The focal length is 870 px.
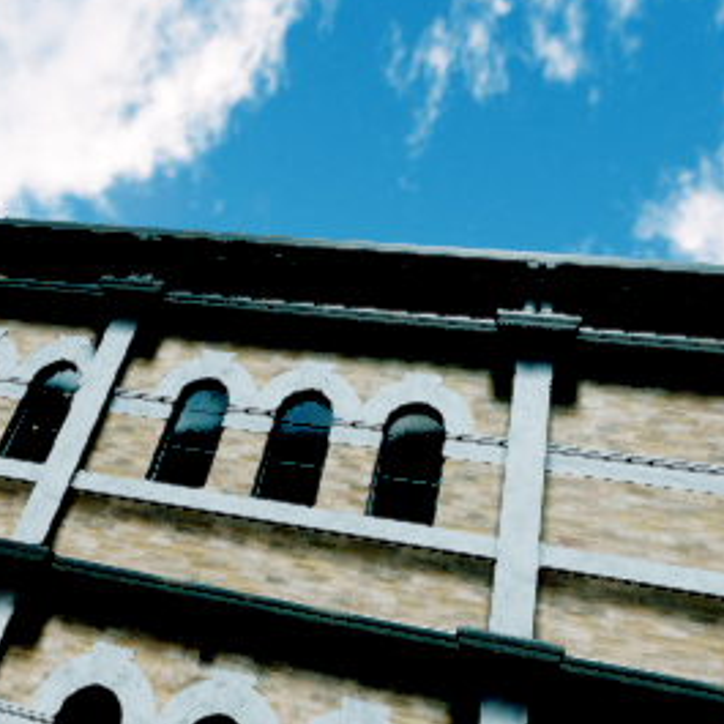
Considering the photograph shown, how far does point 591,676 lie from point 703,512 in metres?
1.62

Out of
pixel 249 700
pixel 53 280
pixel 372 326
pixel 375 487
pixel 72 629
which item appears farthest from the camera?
pixel 53 280

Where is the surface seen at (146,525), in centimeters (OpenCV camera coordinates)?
(-185, 138, 734)

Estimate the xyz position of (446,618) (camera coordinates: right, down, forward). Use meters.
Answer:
(0.58, 1.87, 6.71)

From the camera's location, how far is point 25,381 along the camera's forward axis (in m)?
8.31

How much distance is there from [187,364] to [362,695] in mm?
3384

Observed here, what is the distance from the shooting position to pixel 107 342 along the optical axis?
833cm

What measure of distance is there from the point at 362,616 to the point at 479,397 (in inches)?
87.2

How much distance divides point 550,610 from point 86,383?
4.47m

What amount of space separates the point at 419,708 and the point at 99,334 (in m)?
4.62

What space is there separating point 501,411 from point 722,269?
7.42 feet

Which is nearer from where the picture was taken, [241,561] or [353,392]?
[241,561]

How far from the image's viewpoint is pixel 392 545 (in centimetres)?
707

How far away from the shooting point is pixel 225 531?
725 cm

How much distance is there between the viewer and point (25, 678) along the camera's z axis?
6676 mm

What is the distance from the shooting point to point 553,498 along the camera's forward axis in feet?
23.6

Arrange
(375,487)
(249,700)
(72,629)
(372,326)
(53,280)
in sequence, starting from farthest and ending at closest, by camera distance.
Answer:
(53,280) > (372,326) > (375,487) > (72,629) > (249,700)

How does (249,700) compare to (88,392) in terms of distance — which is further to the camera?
(88,392)

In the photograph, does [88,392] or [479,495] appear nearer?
[479,495]

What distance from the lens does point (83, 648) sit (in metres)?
6.78

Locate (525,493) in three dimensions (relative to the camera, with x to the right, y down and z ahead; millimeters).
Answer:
(1223, 1005, 7060)

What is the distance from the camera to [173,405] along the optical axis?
315 inches

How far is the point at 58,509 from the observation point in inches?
290
